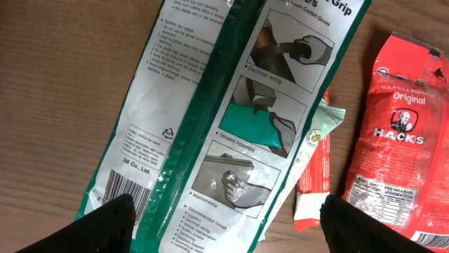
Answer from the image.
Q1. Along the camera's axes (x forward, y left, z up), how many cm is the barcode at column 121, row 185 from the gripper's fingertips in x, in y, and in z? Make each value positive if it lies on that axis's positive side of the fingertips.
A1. [6.7, 7.4, -0.8]

